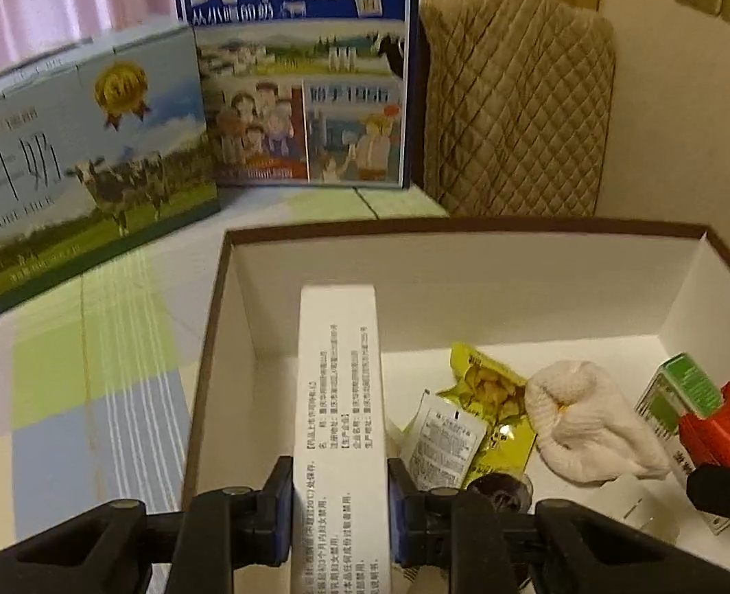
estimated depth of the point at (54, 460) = 0.303 meters
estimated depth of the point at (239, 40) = 0.440 meters
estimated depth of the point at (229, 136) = 0.513 meters
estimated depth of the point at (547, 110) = 0.715 meters
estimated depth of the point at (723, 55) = 0.559 meters
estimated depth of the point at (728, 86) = 0.573 meters
